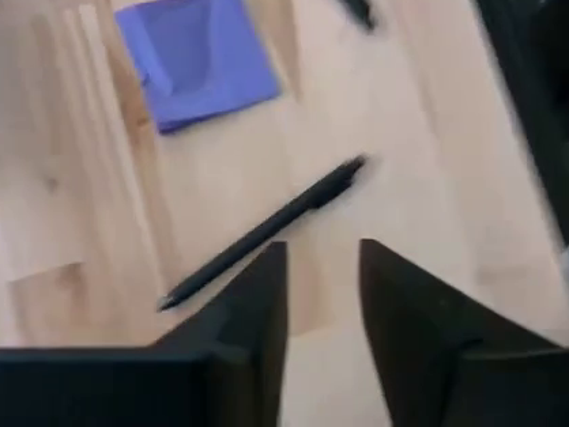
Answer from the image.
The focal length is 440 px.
What is the separation between the fingertips and the black pen located at (336, 181)? Answer: about 5.9 inches
